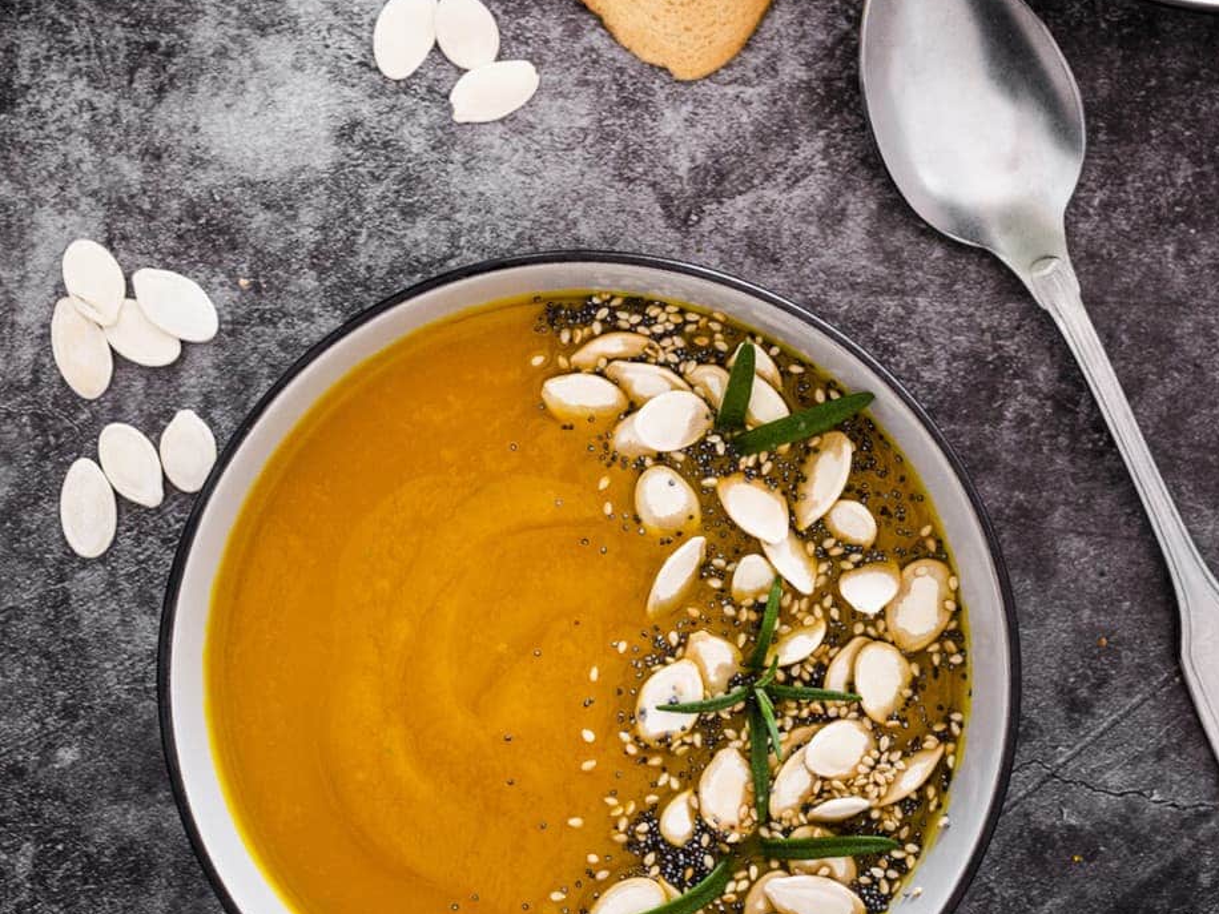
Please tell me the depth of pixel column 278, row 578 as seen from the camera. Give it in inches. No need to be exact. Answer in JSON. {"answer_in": 19}
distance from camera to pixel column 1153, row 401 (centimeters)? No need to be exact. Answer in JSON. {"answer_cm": 50}
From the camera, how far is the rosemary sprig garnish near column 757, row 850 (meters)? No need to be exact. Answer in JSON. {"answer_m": 0.48}
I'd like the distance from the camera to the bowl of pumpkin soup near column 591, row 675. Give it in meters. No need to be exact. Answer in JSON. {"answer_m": 0.48}
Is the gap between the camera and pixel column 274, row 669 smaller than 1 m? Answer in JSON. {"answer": true}
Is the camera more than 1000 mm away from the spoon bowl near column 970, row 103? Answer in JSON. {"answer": false}
